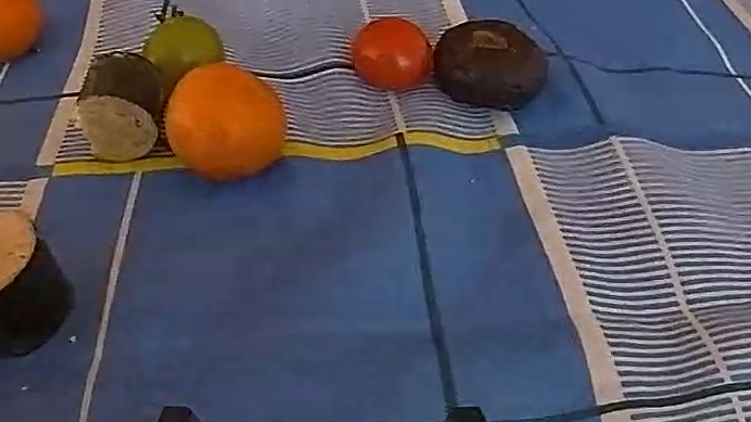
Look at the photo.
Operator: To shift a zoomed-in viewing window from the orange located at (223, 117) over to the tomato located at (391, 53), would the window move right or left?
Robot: Right.
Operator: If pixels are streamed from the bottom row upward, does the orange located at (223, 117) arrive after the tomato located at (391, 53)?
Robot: No.
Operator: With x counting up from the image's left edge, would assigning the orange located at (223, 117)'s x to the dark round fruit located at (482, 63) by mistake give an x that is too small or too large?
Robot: Too small.
